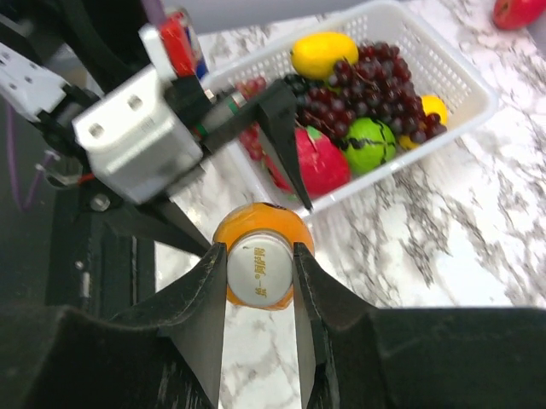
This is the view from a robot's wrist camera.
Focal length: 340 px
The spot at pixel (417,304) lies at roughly 0.445 metres from the camera.
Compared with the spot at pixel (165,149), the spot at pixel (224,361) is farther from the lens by 0.294 metres.
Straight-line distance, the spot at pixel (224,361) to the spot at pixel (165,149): 0.372 metres.
